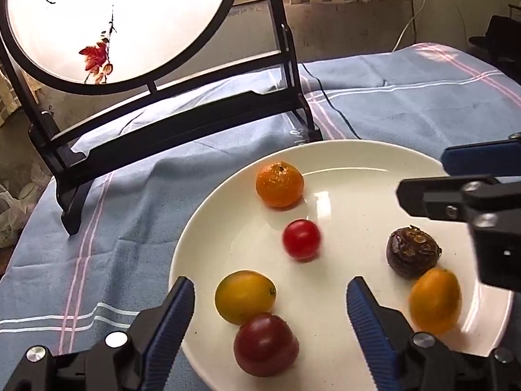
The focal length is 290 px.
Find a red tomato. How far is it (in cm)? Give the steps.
Location: (301, 239)
Opposite edges: (302, 219), (302, 262)
Apparent size = 262 - 219 = 43 px
Real size ≈ 3.3 cm
Depth = focal length · real size / apparent size = 290 · 3.3 / 43 = 22.3 cm
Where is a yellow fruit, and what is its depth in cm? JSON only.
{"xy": [244, 296], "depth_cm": 17.7}
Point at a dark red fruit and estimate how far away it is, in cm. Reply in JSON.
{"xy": [265, 344], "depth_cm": 15.0}
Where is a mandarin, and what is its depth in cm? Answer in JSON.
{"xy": [279, 184], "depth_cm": 25.5}
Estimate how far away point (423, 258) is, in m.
0.179
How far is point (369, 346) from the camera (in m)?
0.082
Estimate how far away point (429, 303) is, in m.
0.147
